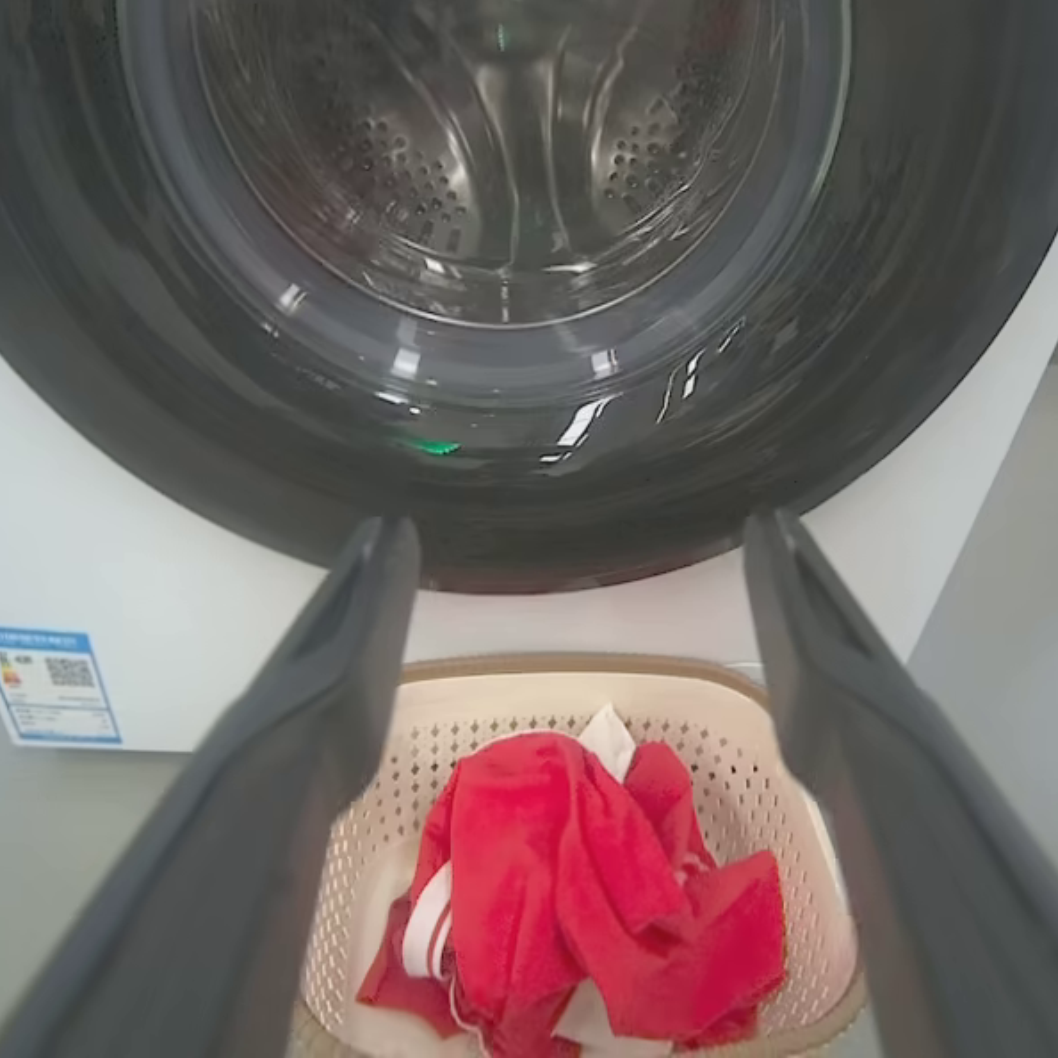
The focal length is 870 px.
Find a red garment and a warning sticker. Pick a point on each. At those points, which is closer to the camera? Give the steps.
Red garment: pixel (599, 900), depth ≈ 40.8 cm
Warning sticker: pixel (36, 659), depth ≈ 55.5 cm
Compare the depths: 40.8 < 55.5
Closer: red garment
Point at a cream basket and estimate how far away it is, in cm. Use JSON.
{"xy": [693, 708], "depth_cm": 58.5}
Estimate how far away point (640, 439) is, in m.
0.45
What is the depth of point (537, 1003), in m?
0.42
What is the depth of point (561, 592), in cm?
54.3
